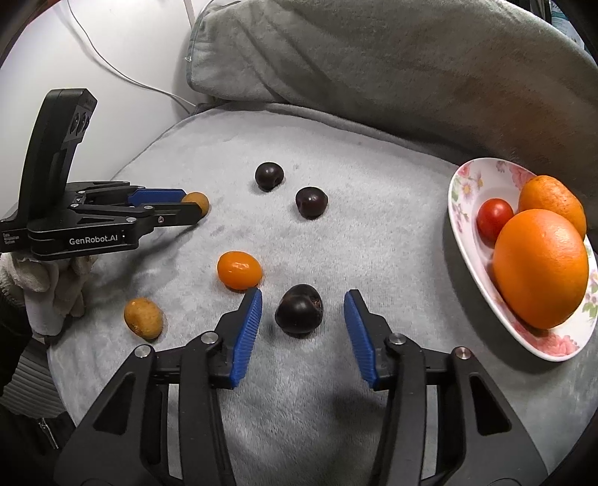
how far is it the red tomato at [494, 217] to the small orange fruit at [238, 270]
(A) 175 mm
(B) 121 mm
A
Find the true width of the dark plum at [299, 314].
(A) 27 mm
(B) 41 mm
A
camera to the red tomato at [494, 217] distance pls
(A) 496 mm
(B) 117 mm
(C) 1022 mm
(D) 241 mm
B
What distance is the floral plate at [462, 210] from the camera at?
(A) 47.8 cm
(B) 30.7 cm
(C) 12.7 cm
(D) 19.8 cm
C
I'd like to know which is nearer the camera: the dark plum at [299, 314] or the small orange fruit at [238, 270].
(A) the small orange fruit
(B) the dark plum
B
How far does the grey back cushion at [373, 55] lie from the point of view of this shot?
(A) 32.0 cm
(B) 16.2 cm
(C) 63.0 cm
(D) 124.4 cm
B
